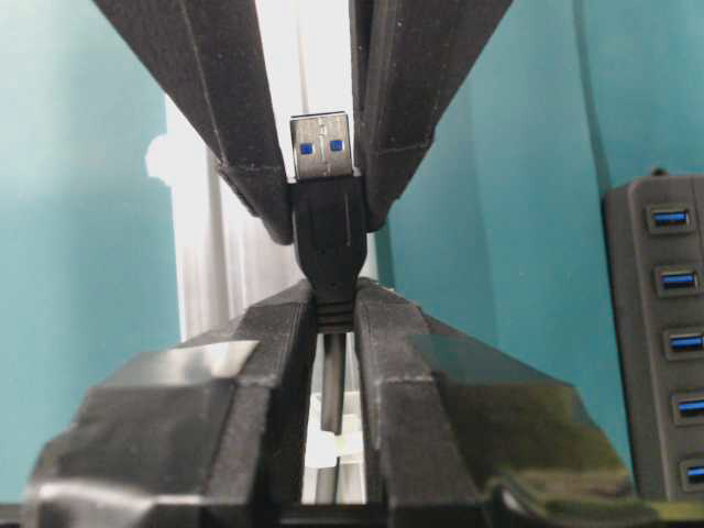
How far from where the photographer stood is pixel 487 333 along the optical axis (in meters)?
0.246

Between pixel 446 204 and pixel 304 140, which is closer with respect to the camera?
pixel 304 140

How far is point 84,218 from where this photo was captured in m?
0.237

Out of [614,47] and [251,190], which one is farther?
[614,47]

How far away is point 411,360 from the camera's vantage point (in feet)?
0.310

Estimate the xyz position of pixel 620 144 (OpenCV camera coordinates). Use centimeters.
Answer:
(9.9, -4.7, 26.0)

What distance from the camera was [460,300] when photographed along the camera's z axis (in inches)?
9.69

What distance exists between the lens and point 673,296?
235mm

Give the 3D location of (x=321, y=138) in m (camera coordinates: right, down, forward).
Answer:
(-0.006, -0.029, 0.152)

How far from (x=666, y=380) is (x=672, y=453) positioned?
2.3 cm

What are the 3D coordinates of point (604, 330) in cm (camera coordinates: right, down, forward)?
(9.0, 1.9, 25.0)

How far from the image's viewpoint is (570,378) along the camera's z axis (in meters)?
0.247

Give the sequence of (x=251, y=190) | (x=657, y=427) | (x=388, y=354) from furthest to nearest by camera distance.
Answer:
(x=657, y=427), (x=251, y=190), (x=388, y=354)

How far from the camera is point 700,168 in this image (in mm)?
263

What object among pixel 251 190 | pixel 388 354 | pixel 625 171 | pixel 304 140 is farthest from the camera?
pixel 625 171

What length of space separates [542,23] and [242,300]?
15.0 cm

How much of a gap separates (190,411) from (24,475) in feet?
0.592

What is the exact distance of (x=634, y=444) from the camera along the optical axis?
0.797 feet

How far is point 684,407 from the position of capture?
9.07 inches

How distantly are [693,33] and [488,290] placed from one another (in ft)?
0.418

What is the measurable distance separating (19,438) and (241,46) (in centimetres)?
18.1

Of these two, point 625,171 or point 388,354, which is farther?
point 625,171

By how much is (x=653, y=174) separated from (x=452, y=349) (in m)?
0.191
